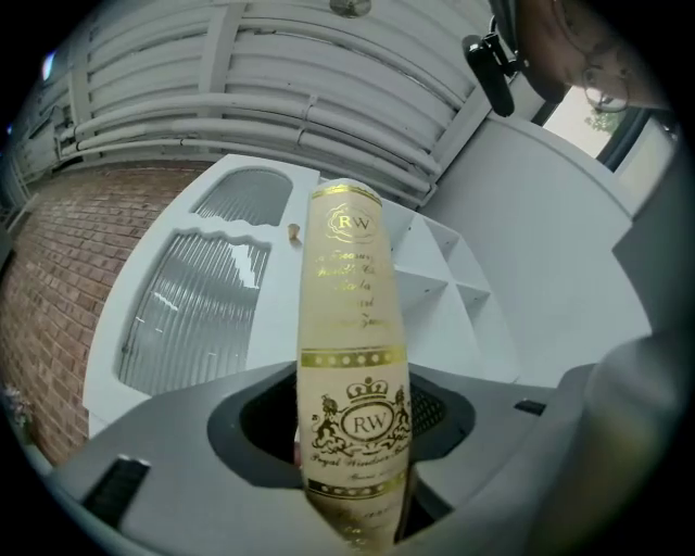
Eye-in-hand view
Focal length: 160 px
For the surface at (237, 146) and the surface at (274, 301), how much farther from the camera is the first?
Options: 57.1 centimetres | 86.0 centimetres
57.1 centimetres
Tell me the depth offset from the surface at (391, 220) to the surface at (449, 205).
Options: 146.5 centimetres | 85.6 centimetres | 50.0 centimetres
50.0 centimetres
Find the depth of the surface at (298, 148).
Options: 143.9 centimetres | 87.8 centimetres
87.8 centimetres
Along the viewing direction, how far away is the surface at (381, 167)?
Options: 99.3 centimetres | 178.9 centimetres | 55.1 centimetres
99.3 centimetres
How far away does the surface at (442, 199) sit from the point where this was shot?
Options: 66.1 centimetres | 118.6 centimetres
118.6 centimetres
